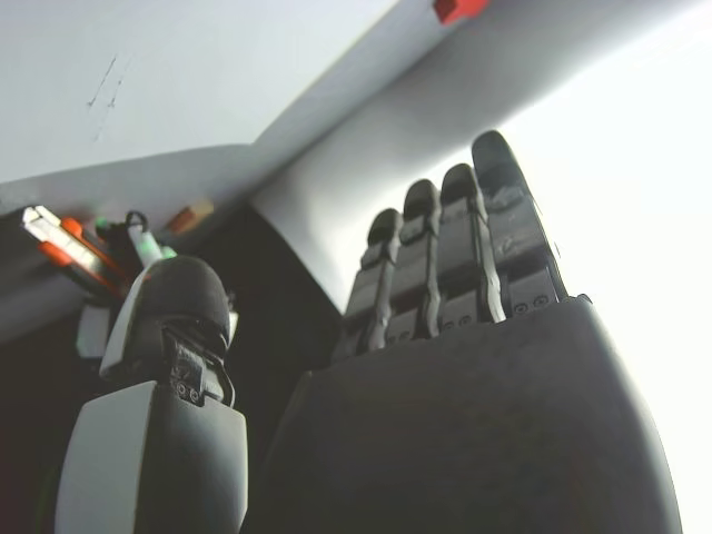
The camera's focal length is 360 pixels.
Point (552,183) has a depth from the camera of 0.39 m.
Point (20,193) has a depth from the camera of 0.20 m.
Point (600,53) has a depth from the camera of 0.31 m.
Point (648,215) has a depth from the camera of 0.36 m.
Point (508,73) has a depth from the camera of 0.35 m.
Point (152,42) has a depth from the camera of 0.15 m.
